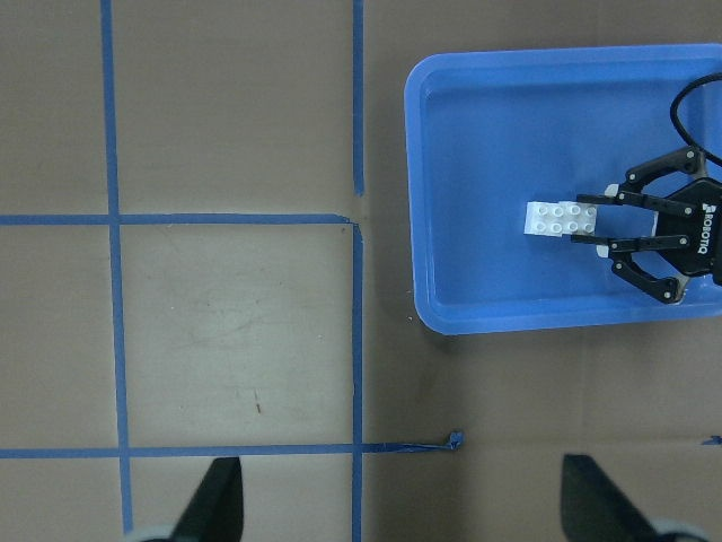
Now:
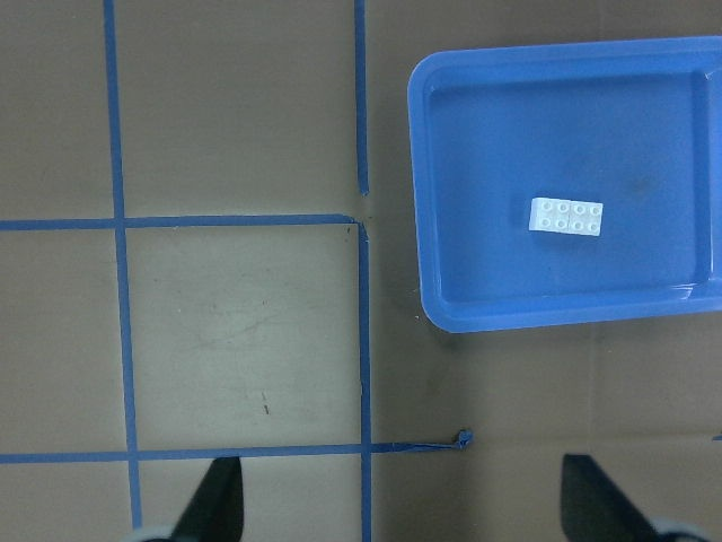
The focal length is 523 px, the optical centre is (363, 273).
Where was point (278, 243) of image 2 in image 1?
[272, 242]
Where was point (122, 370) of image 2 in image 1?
[114, 367]
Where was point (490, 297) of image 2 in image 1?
[483, 300]
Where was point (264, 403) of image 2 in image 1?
[256, 402]
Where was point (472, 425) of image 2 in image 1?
[463, 426]
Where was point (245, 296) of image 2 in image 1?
[239, 295]
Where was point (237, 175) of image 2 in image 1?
[233, 173]
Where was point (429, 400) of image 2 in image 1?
[421, 401]
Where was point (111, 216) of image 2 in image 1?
[105, 212]
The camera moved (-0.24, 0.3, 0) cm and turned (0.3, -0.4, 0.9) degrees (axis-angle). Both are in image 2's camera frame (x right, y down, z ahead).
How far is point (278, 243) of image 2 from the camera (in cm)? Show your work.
In image 1: (272, 242)
Lens distortion: small
With the camera's turn undone = (272, 242) rotated by (-0.3, 0.4, -0.9) degrees = (275, 246)
Parallax in x = 275 − 278 = -3 px, too small to triangulate
Estimated depth ≈ 52.4 cm
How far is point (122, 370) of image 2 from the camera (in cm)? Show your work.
In image 1: (114, 367)
Lens distortion: small
With the camera's turn undone = (114, 367) rotated by (-0.3, 0.4, -0.9) degrees = (120, 373)
Parallax in y = 373 − 370 = 3 px, too small to triangulate
Estimated depth ≈ 52.9 cm
